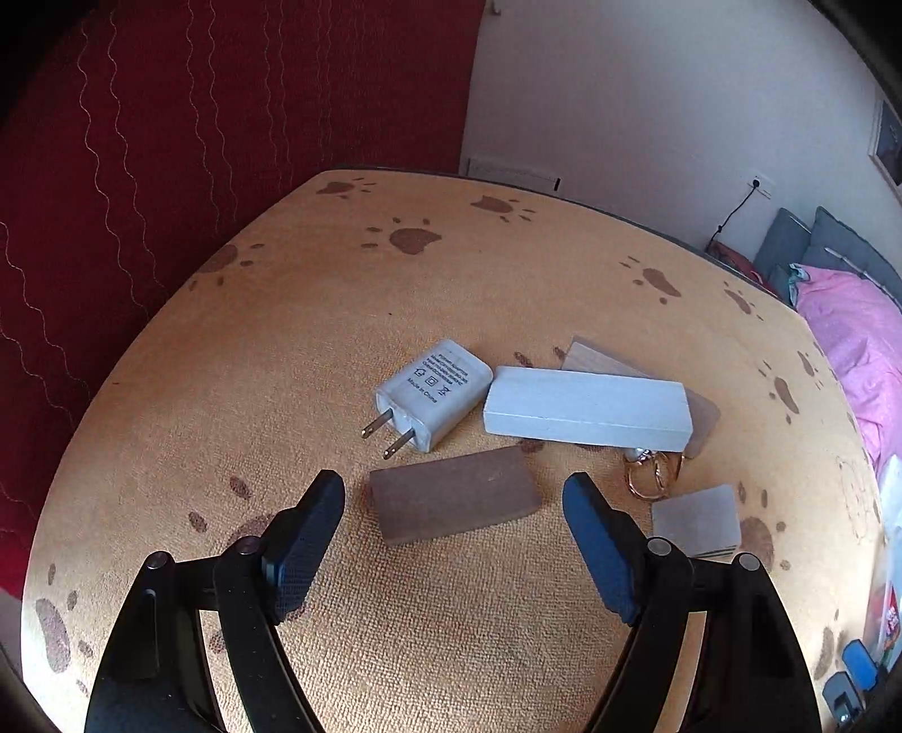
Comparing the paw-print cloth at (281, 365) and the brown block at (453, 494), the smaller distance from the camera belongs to the brown block.
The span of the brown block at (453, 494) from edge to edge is 2.8 centimeters.
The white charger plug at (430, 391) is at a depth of 13.8 centimeters.
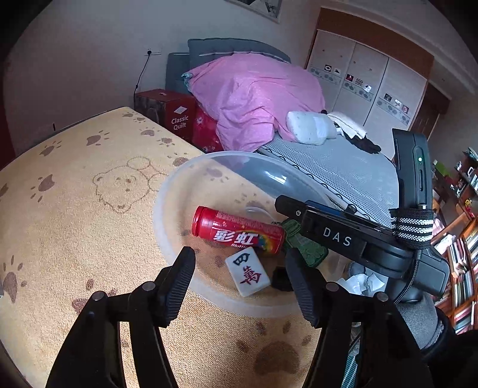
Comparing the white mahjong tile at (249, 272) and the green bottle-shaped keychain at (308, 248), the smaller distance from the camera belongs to the white mahjong tile.
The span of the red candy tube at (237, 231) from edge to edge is 3.0 centimeters.
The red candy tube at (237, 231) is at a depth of 17.5 centimeters.
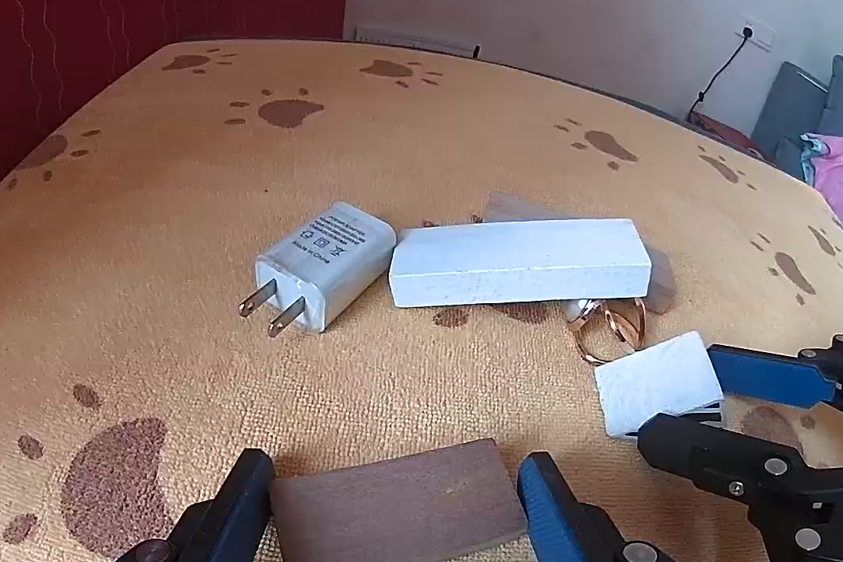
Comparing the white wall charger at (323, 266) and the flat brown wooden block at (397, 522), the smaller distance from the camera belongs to the flat brown wooden block.
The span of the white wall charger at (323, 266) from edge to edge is 3.1 centimeters.
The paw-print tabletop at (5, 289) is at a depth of 15.0 centimeters.
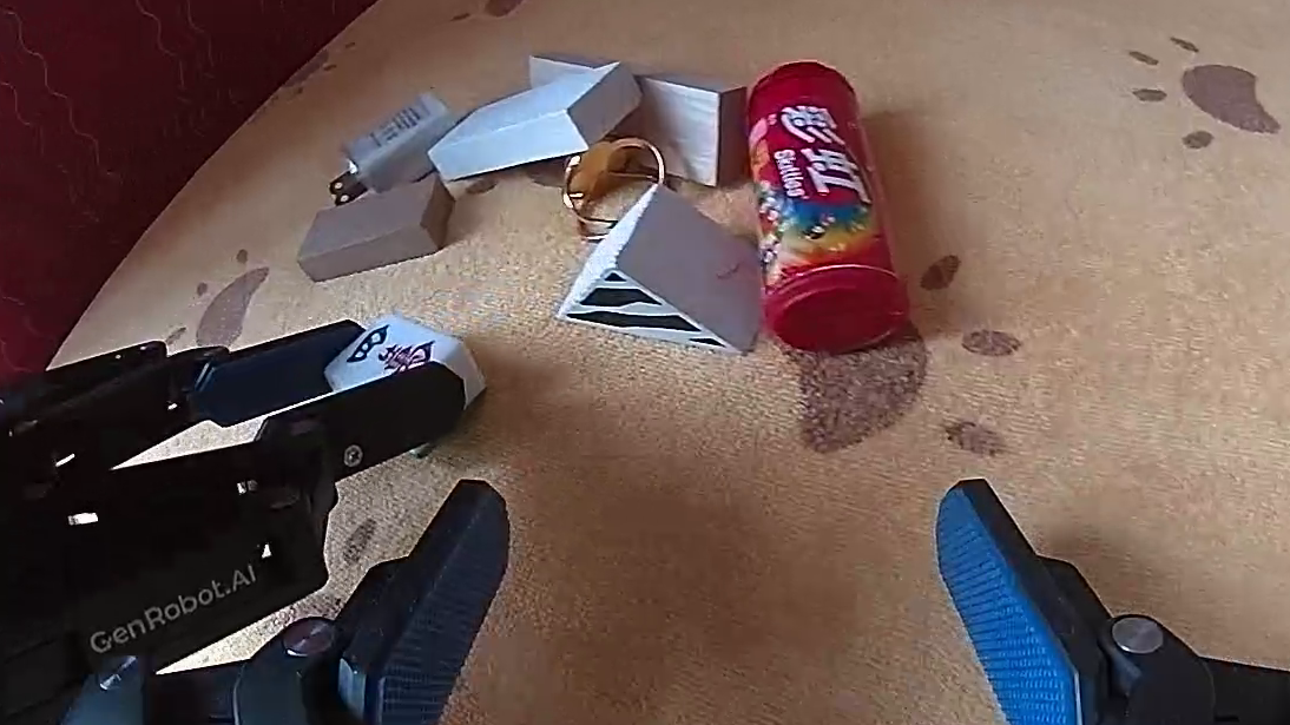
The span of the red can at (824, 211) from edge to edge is 3.0 centimeters.
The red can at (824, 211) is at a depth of 17.0 centimeters.
